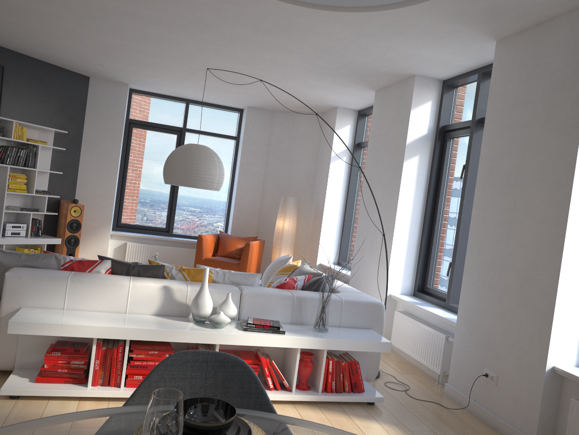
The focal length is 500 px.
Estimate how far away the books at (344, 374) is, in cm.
384.2
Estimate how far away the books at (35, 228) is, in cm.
715.6
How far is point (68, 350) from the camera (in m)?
3.35
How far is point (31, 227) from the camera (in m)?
7.07
